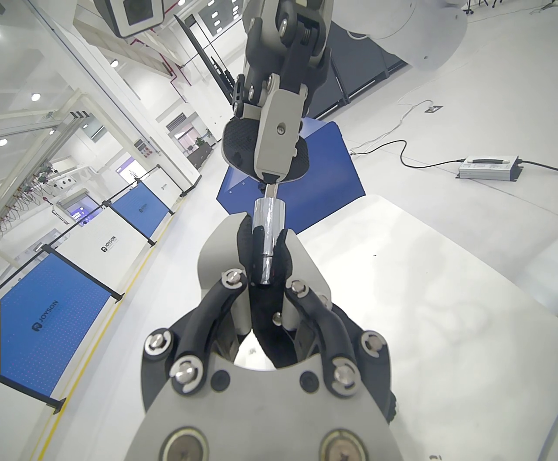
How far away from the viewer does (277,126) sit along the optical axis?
117 mm

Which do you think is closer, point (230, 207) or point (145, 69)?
point (230, 207)

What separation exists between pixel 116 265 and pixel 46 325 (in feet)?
4.40

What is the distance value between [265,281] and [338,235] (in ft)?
1.55

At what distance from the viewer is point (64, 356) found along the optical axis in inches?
82.58

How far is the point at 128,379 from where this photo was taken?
155.1 cm

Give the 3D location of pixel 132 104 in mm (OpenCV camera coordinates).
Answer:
(-3103, -2987, 4624)

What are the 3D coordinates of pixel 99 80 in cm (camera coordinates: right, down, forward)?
(-341.3, -312.4, 394.0)

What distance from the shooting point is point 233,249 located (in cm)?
10.3

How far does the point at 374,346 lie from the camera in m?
0.07

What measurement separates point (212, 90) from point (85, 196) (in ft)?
15.07

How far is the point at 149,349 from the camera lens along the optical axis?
0.211 feet

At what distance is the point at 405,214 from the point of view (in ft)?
1.53

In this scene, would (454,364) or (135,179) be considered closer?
(454,364)

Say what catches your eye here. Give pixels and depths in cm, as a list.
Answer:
- lock (270, 214): 12.4 cm
- bench (436, 284): 32.4 cm

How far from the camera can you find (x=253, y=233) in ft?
0.40

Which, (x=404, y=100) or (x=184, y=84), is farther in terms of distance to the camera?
(x=184, y=84)

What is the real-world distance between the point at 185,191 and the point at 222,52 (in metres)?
3.84
